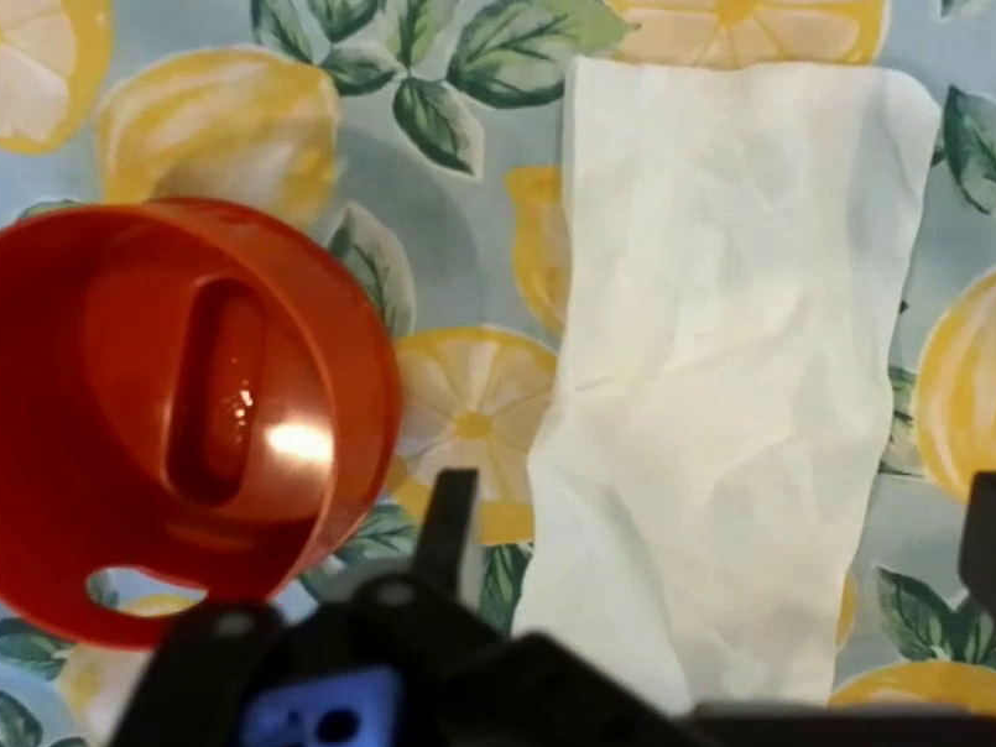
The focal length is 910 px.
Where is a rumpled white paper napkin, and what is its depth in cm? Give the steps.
Location: (729, 345)
Opposite edges: (559, 369), (891, 403)
Size in pixels = sqrt((891 - 559)**2 + (403 - 369)**2) = 334 px
Actual size ~ 9.7 cm
Depth = focal length * actual size / size in pixels = 910 * 9.7 / 334 = 26.4 cm
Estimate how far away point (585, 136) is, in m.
0.26
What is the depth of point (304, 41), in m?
0.28
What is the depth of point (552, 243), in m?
0.28
